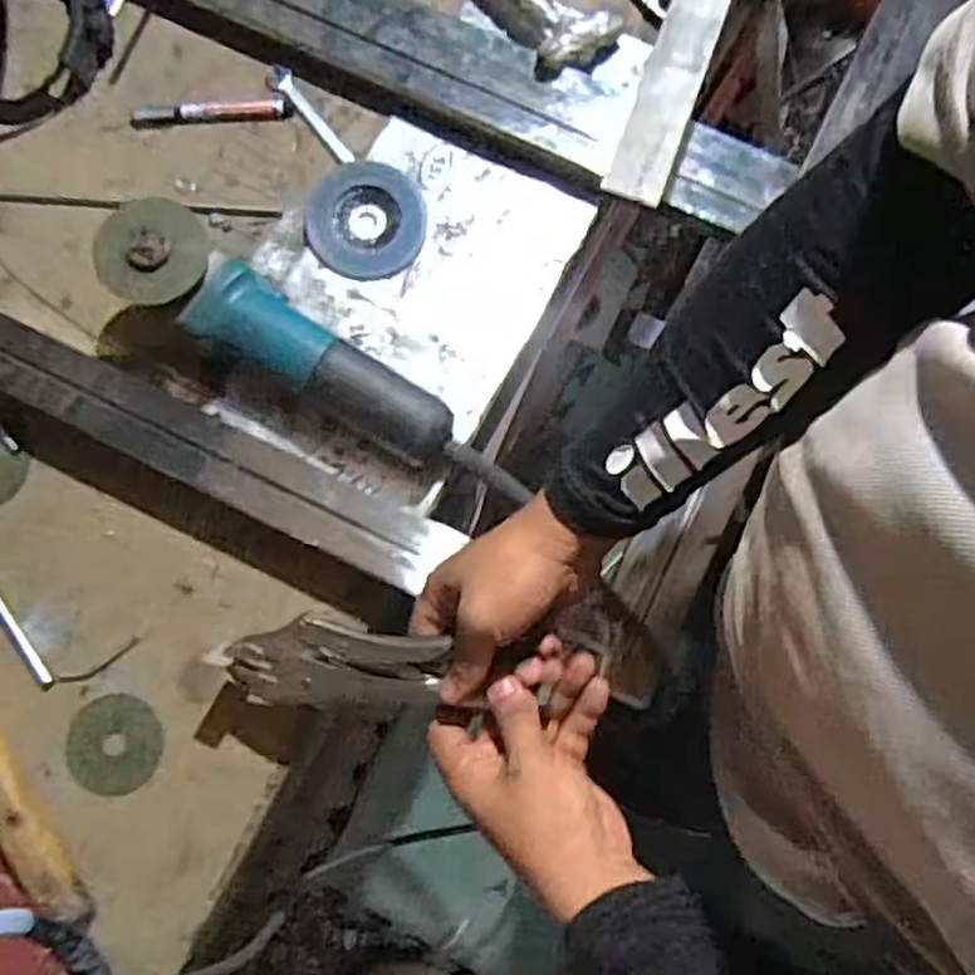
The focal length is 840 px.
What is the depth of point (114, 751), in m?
0.611
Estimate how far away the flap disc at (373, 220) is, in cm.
68.4
